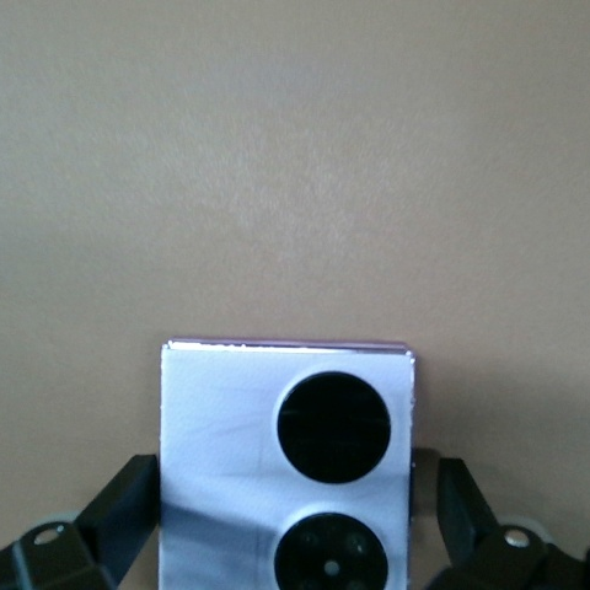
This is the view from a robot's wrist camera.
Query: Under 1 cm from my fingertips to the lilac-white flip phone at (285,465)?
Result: No
